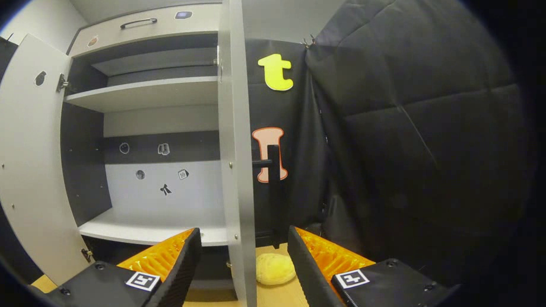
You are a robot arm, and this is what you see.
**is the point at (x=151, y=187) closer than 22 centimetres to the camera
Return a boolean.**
false

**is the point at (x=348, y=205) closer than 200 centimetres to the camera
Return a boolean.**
true

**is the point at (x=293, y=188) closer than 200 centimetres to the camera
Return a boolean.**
true

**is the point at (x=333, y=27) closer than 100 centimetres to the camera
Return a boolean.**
true

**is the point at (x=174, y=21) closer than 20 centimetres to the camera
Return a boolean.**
false

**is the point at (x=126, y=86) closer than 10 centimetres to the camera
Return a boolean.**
false

